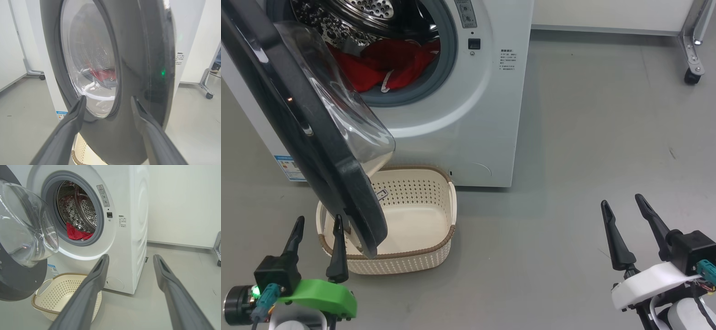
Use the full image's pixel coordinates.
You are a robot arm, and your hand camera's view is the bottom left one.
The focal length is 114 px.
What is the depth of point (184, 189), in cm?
79.5
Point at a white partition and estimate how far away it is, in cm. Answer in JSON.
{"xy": [191, 204], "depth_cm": 83.2}
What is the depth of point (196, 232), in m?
0.93
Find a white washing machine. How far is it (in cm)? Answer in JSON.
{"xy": [126, 234], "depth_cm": 45.8}
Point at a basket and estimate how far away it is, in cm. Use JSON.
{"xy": [48, 302], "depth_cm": 55.9}
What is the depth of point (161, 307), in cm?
60.0
